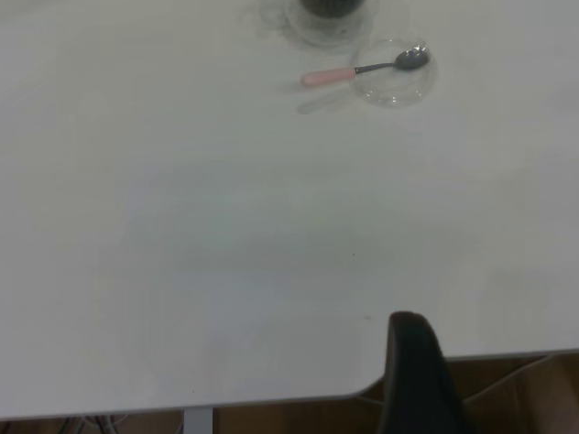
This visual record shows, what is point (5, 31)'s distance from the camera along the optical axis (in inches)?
24.96

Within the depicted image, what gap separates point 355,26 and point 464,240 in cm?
26.3

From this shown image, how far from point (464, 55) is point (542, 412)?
80.0cm

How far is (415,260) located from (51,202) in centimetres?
34.3

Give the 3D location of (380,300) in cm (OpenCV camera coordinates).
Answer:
(7.8, 7.2, 48.1)

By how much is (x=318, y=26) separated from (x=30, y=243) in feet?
1.17

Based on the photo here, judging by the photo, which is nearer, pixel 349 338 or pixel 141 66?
pixel 349 338

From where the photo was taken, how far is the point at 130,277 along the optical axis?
502 millimetres

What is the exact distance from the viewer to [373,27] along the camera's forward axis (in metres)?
0.61

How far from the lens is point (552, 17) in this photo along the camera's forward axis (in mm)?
602

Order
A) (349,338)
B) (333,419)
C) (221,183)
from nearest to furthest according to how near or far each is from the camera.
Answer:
(349,338)
(221,183)
(333,419)

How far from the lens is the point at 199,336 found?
0.48 m

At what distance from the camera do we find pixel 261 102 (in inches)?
22.72

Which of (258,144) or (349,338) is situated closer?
(349,338)

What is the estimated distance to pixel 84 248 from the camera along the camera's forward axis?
1.694ft

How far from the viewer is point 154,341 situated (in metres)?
0.48

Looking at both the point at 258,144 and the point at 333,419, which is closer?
the point at 258,144

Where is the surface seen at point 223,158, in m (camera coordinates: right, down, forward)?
(-0.065, -0.057, 0.550)

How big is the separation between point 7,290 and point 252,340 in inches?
8.75

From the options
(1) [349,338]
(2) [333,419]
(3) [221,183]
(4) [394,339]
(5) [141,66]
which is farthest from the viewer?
(2) [333,419]

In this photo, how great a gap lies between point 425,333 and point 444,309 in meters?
0.38

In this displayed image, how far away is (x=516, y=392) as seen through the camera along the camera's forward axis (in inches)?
43.49

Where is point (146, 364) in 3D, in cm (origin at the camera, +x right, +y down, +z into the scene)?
(-11.9, 12.3, 46.8)
